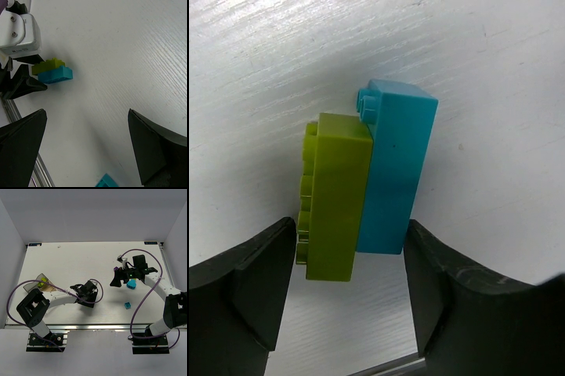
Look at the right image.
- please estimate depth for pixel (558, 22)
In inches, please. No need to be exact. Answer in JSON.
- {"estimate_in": 5}
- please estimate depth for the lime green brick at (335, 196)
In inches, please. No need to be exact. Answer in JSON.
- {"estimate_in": 4}
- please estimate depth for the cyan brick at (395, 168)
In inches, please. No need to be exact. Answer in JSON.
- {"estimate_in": 4}
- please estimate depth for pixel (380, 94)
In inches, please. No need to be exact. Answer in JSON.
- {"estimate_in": 4}
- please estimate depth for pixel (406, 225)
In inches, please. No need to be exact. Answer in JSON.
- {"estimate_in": 5}
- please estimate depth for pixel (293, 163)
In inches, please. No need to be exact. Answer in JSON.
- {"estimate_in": 5}
